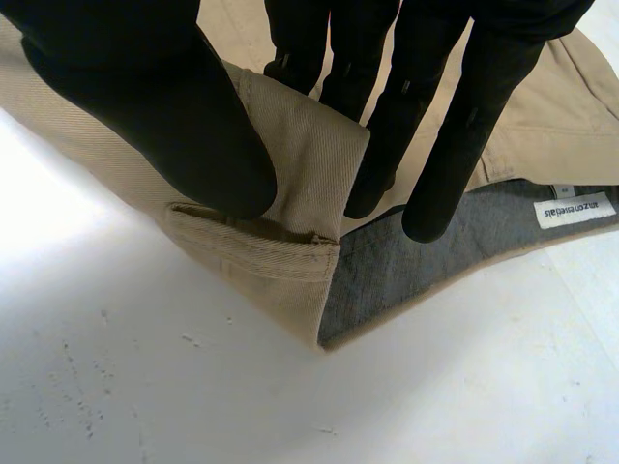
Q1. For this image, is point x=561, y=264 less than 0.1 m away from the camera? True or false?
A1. false

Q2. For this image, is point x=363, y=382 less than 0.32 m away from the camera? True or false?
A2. true

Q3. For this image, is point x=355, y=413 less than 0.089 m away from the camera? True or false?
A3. false

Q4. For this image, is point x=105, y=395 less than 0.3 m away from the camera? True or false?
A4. true

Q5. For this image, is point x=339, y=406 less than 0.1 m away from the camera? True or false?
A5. false

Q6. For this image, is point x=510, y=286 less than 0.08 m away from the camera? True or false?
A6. false

